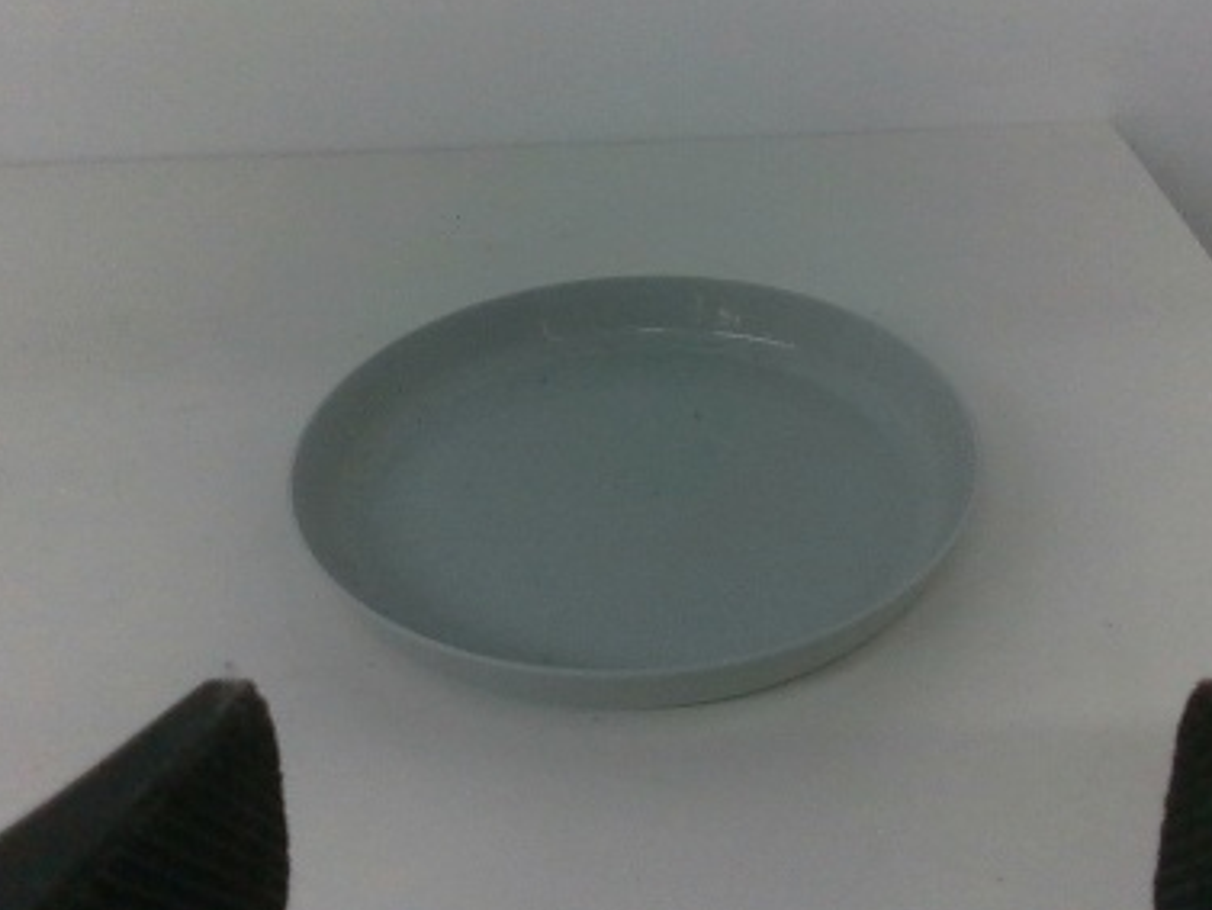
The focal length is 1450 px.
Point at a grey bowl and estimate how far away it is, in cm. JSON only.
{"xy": [631, 483], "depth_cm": 40.5}
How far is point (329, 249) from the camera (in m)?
0.544
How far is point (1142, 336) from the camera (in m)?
0.474
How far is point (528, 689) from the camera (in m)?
0.332
